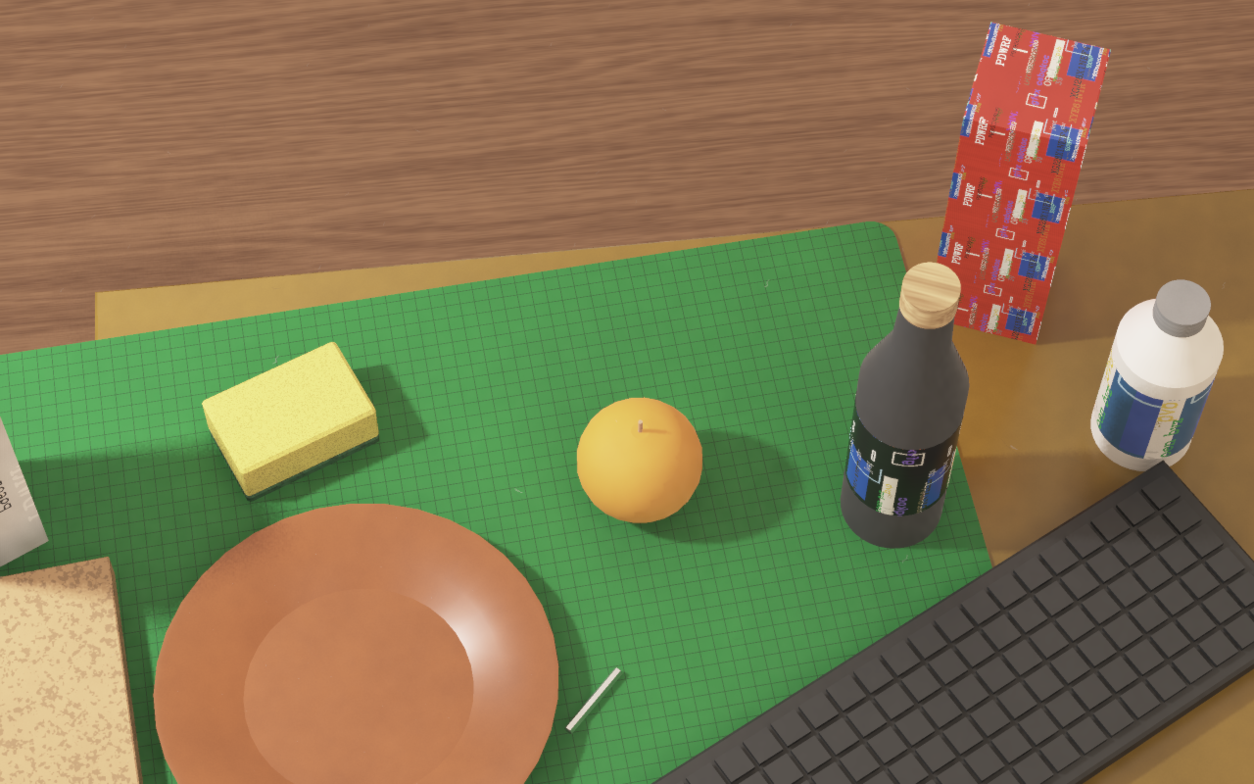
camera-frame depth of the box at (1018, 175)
Around 1.48 m
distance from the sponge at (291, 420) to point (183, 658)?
Around 0.15 m
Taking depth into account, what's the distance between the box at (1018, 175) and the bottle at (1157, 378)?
Around 0.14 m
